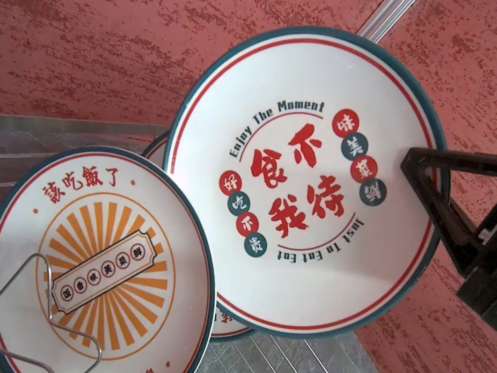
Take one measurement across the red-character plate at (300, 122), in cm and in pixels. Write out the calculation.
True size ≈ 19.8 cm
Edges: (260, 36), (370, 321)
Apparent size = √((370 - 260)² + (321 - 36)²) = 305 px
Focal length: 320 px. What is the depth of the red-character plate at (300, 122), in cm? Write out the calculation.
Depth = focal length × true size / apparent size = 320 × 19.8 / 305 = 20.8 cm
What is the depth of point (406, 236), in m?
0.216
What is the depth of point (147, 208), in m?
0.221
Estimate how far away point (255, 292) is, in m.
0.247
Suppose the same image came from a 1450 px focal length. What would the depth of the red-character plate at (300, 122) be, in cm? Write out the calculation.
Depth = focal length × true size / apparent size = 1450 × 19.8 / 305 = 94.1 cm
